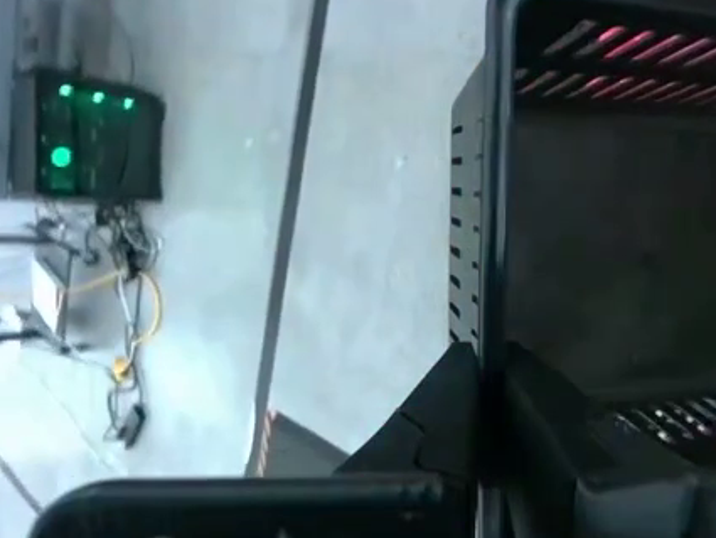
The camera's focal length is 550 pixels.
Which of the two, point [251, 184] or point [324, 71], is further from the camera?

Point [251, 184]

How far from the camera would you say point [381, 90] is?

1.70m

What's the range from the camera to point [209, 139]?

2.31m

